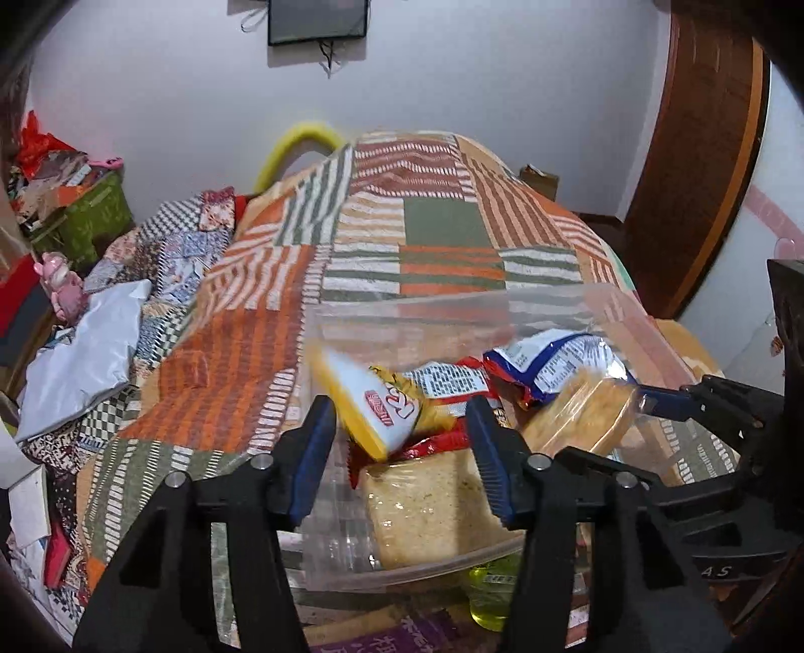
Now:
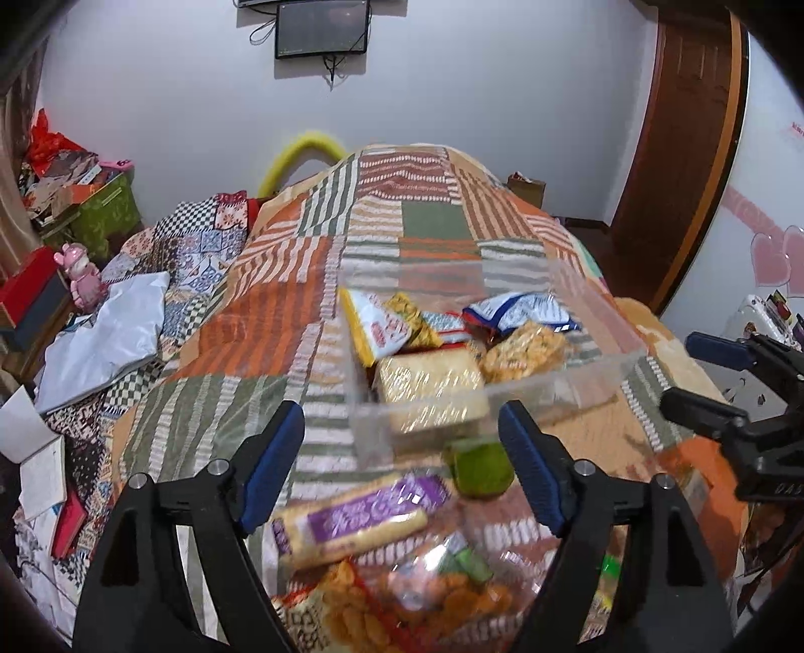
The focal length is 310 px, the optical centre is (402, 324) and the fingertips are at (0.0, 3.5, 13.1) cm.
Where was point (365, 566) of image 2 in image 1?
out of view
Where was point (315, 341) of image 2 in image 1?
[285, 400]
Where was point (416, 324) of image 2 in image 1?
[423, 396]
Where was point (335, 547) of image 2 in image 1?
out of view
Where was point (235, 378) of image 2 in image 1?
[186, 450]
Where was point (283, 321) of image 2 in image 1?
[251, 362]
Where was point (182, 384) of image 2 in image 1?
[132, 447]
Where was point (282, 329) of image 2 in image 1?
[249, 373]
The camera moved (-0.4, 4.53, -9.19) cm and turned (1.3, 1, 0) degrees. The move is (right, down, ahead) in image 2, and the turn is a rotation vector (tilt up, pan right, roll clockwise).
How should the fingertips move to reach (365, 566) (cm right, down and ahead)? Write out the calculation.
In image 1: out of view, so can't triangulate
Estimated depth ≈ 15.5 cm
Right of the camera ≈ -2.4 cm
Down from the camera ≈ 15.9 cm
Offset = (right, down, depth) - fingertips = (-2.4, 15.9, 15.5) - (0.0, 3.5, 13.1) = (-2.4, 12.4, 2.4) cm
Is that point where the fingertips would close? no
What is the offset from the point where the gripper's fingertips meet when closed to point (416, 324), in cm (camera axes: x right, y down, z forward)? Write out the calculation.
In image 1: (423, 396)
Lens distortion: small
Without the rotation = (423, 396) rotated by (-1.3, -1, 0) degrees = (418, 403)
Disparity in y = 403 - 324 = 79 px
Pixels from centre = 403 - 324 = 79 px
Depth = (focal length * move down - pixels from centre * move ahead) / disparity = (310 * 4.53 - 79 * (-9.19)) / 79 = (1404.3 - (-726.01)) / 79 = 2130.31 / 79 = 27.0 cm
Right of the camera = (x - centre x) * depth / focal length = (416 - 402) * 27.0 / 310 = 1.2 cm
Down from the camera = (y - centre y) * depth / focal length = (324 - 324) * 27.0 / 310 = 0.0 cm
Offset = (right, down, depth) - fingertips = (1.2, 0.0, 27.0) - (0.0, 3.5, 13.1) = (1.2, -3.5, 13.9) cm
Is that point where the fingertips would close? no
